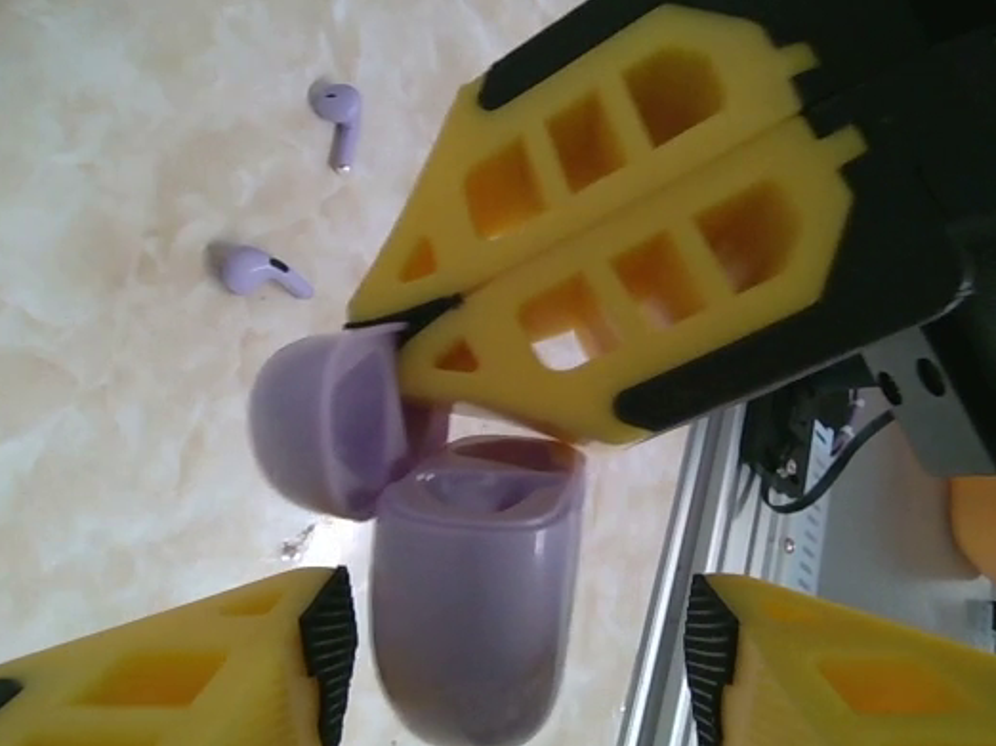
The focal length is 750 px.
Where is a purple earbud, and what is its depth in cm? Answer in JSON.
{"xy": [334, 100], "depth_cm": 27.8}
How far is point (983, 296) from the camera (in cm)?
10.5
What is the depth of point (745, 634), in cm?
7.6
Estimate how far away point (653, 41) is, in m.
0.09
